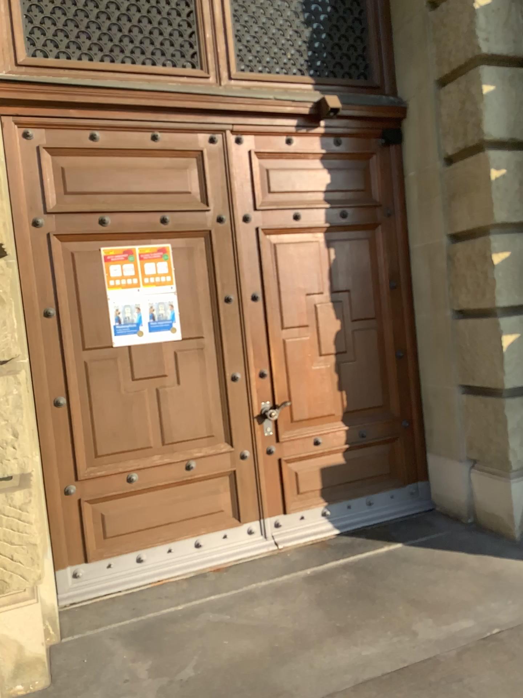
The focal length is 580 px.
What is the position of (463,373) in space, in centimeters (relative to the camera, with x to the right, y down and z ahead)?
(136, 21, 385)

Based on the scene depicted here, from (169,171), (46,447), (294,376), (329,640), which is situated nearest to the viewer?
(329,640)

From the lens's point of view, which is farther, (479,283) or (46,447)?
(479,283)

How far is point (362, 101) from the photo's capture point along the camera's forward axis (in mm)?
4004

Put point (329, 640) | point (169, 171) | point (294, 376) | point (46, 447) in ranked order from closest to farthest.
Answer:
point (329, 640)
point (46, 447)
point (169, 171)
point (294, 376)

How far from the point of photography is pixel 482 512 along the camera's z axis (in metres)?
3.87

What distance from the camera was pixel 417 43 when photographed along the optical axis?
390 centimetres

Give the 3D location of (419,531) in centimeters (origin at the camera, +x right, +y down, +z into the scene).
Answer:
(109, 130, 393)

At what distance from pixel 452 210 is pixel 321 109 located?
111cm

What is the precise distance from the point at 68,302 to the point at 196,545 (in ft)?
5.66

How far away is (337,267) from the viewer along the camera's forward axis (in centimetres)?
405

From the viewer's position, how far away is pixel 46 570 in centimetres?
284

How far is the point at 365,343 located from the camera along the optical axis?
415 cm

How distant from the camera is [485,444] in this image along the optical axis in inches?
149

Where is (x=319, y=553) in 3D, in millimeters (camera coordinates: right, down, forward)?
(374, 1358, 3689)

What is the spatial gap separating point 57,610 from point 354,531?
1.97 metres

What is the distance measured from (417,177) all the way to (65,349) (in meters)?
2.64

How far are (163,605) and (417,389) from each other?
230cm

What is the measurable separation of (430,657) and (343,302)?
7.44ft

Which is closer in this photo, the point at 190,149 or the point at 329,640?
the point at 329,640

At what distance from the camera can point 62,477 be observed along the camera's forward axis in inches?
133

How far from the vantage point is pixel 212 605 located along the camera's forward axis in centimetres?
317

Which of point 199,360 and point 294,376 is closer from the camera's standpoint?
point 199,360
